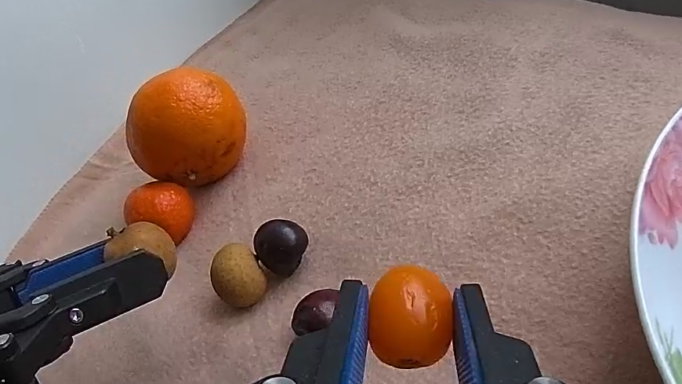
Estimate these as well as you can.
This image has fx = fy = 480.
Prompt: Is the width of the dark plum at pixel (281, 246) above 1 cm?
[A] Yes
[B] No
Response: A

